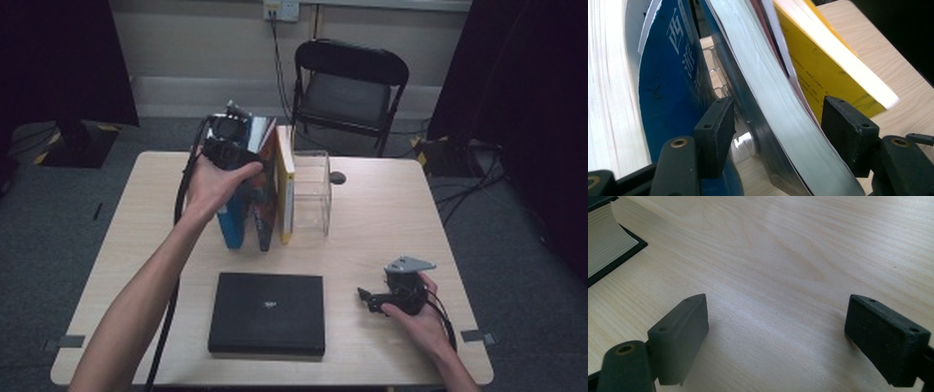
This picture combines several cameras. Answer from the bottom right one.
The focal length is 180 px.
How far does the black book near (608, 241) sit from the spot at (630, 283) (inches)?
1.2 inches
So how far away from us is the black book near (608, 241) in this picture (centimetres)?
11.7 centimetres
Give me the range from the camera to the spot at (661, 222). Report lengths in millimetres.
148 millimetres
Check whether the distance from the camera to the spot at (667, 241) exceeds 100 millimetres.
yes
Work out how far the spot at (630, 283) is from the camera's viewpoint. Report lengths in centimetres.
11.9 centimetres
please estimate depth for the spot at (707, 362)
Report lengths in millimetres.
94 millimetres
